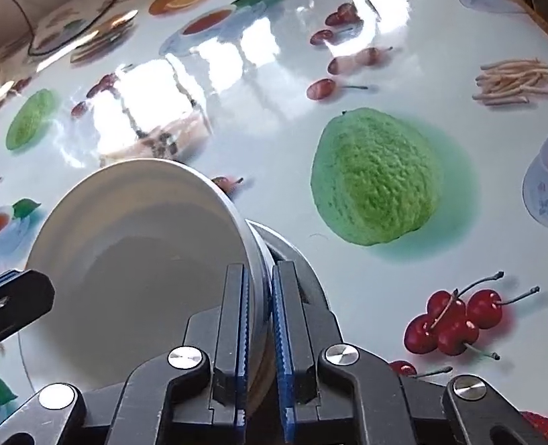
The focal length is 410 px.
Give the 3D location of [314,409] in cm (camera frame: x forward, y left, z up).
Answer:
(7.4, -0.8, -3.6)

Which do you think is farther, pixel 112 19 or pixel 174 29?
pixel 112 19

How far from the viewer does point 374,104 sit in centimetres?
24.7

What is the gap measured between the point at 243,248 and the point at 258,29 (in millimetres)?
262

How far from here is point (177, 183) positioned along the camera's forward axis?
0.147 meters

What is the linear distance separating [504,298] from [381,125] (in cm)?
12.5

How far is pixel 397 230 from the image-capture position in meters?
0.206

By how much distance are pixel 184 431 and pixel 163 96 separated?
303mm

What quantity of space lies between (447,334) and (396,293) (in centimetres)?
3.3

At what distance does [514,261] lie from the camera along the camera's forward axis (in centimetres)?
17.6

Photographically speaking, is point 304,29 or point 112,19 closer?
point 304,29

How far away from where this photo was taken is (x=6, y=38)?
0.592 meters

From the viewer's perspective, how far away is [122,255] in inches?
6.39

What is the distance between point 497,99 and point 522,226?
8.5 cm

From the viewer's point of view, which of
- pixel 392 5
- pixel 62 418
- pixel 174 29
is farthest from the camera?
pixel 174 29

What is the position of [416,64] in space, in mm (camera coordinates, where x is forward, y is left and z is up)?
(250, -97, 103)

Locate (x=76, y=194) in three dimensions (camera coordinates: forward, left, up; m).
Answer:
(0.157, 0.081, 0.010)

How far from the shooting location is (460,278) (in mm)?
183

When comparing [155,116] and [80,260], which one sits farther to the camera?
[155,116]

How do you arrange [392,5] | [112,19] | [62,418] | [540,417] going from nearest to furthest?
[62,418]
[540,417]
[392,5]
[112,19]

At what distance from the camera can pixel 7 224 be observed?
322 mm

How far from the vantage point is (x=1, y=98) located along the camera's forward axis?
46.8 centimetres

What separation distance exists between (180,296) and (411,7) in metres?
0.270
